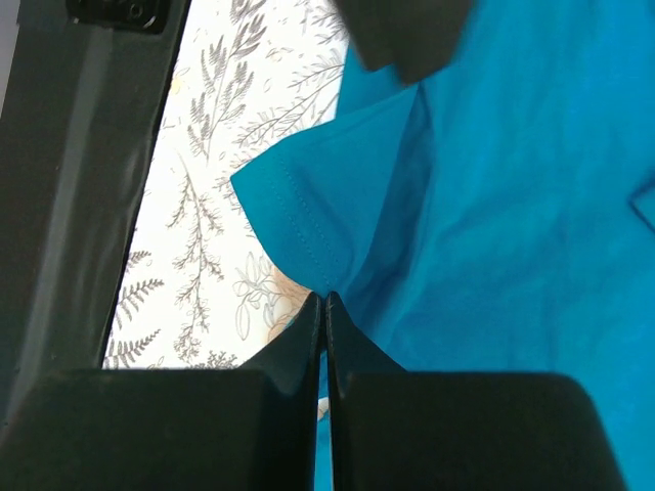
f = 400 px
Q: Estimate, in the real 3D scene, the distance from point (x=222, y=154) to point (x=399, y=63). I need it in cm. Roughly is fine. Leave out the unit.
A: 17
Q: Who is nearer to the camera, point (x=42, y=162) or point (x=399, y=63)?
A: point (x=399, y=63)
Q: Tell me the distance between the camera and point (x=569, y=60). I need it in cm. Roughly is fine. Leave out the unit.
A: 19
Q: Depth estimate for point (x=594, y=295), please. I need it in cm. Roughly is fine. Leave out the unit.
A: 18
Q: At what distance from the camera does point (x=349, y=36) appear, in cm? Roughly is fine. Leave out the unit.
A: 12
